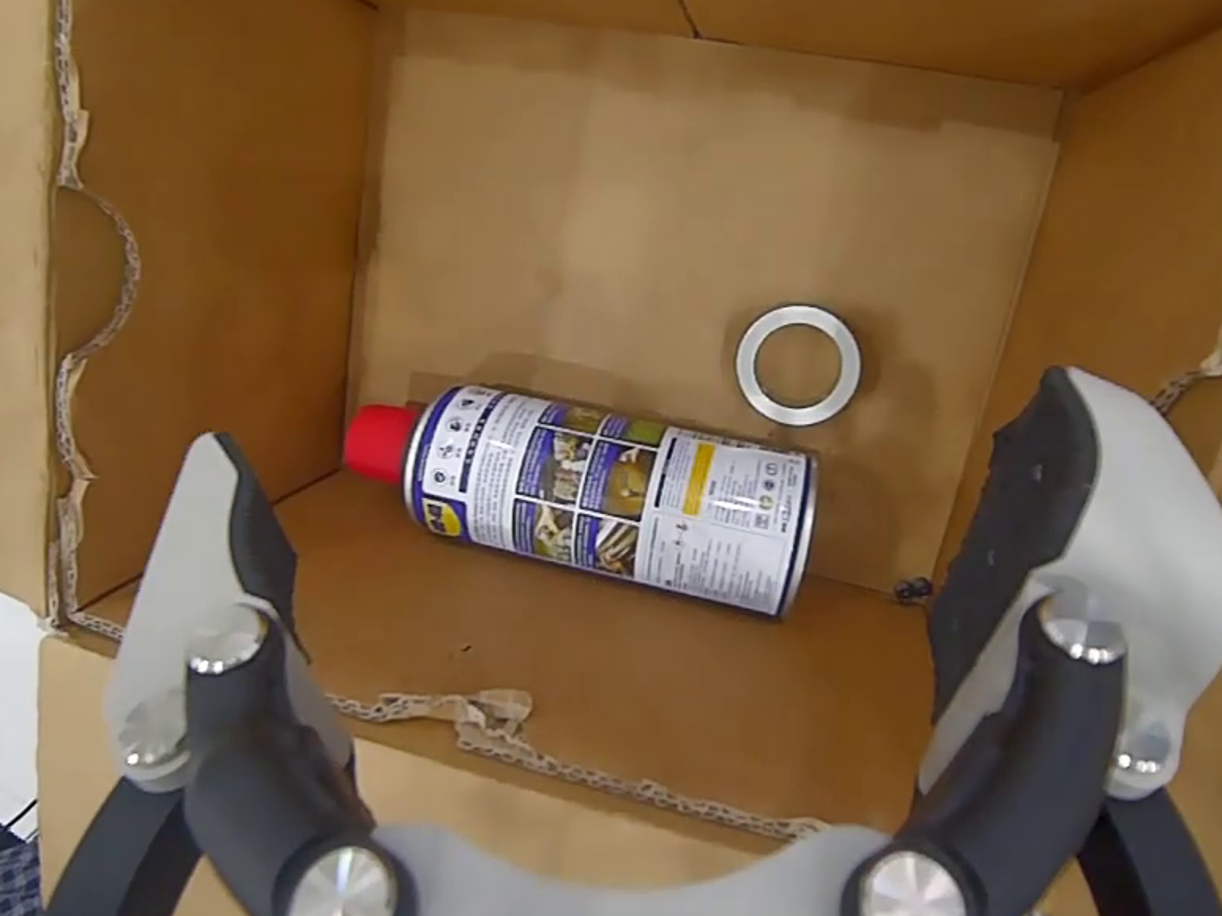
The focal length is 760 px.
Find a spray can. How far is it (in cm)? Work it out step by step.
Position in the image: (626, 497)
Endpoints: (349, 431), (809, 539)
Size in the image = √((809 − 349)² + (539 − 431)²) = 473 px
True size ≈ 18.9 cm
Depth = focal length × true size ÷ size in the image = 760 × 18.9 ÷ 473 = 30.4 cm
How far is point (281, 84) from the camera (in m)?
0.28
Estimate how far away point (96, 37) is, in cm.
20.1
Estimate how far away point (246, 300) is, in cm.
27.9
